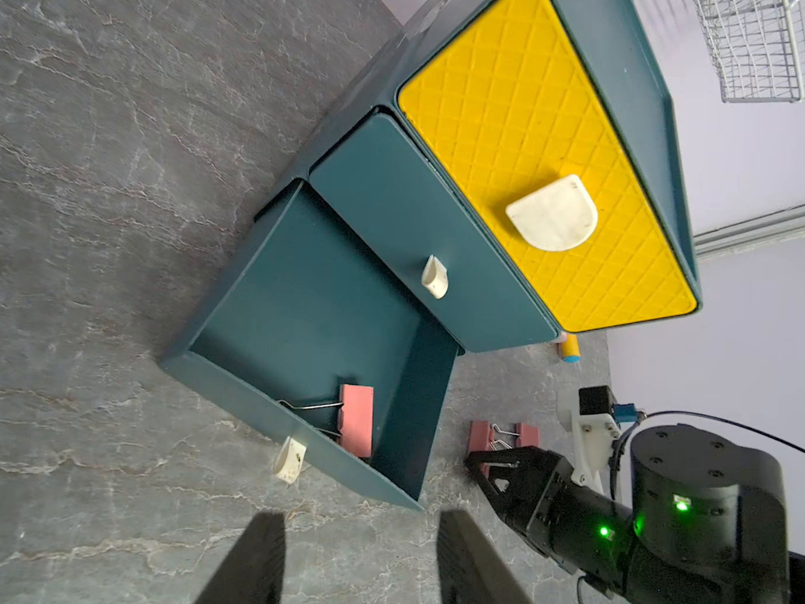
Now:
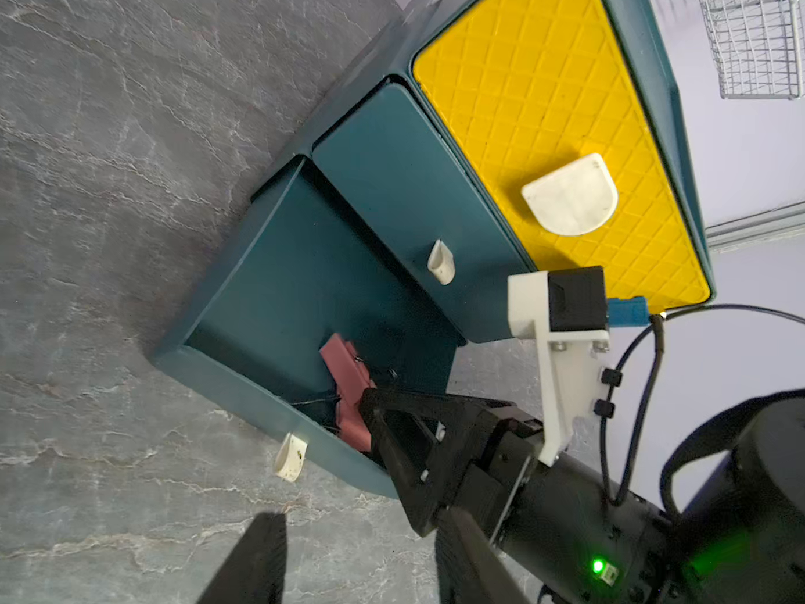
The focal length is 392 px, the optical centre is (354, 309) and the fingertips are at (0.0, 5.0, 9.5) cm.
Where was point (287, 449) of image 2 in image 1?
[286, 451]
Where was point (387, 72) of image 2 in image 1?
[375, 102]
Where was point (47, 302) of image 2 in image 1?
[65, 322]
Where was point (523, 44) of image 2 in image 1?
[498, 77]
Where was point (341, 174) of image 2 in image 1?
[337, 195]
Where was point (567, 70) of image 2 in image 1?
[541, 98]
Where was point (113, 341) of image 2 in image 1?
[126, 358]
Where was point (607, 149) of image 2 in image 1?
[585, 170]
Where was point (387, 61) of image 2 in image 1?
[377, 91]
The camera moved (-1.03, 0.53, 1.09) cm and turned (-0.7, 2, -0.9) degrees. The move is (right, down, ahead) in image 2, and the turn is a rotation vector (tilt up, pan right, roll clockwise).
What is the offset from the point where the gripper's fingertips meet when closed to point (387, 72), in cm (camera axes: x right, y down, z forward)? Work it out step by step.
In image 1: (375, 102)
Lens distortion: small
Without the rotation = (375, 102) rotated by (0.7, -2, 0.9) degrees = (365, 96)
Shift in y = 96 - 72 = 24 px
Pixels from centre = 96 - 309 = -213 px
Depth = (focal length · move down - pixels from centre · move ahead) / shift = (392 · 0.53 - (-213) · 1.09) / 24 = (207.76 - (-232.17)) / 24 = 439.93 / 24 = 18.3 cm
Right of the camera ≈ 1.5 cm
Down from the camera ≈ -10.4 cm
From the fingertips = (right, down, depth) - fingertips = (1.5, -10.4, 18.3) - (0.0, 5.0, 9.5) = (1.5, -15.4, 8.8) cm
Would the fingertips close on that exact spot? no
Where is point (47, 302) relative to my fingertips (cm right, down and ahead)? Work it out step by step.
In image 1: (65, 322)
Lens distortion: small
Without the rotation = (65, 322) rotated by (0.7, -2, 0.9) degrees = (43, 313)
Shift in y = 313 - 302 = 11 px
Pixels from centre = 313 - 309 = 4 px
Depth = (focal length · move down - pixels from centre · move ahead) / shift = (392 · 0.53 - 4 · 1.09) / 11 = (207.76 - 4.36) / 11 = 203.4 / 11 = 18.5 cm
Right of the camera = (x - centre x) · depth / focal length = (47 - 354) · 18.5 / 392 = -14.5 cm
Down from the camera = (y - centre y) · depth / focal length = (302 - 309) · 18.5 / 392 = -0.3 cm
From the fingertips = (right, down, depth) - fingertips = (-14.5, -0.3, 18.5) - (0.0, 5.0, 9.5) = (-14.5, -5.3, 9.0) cm
Would the fingertips close on that exact spot? no
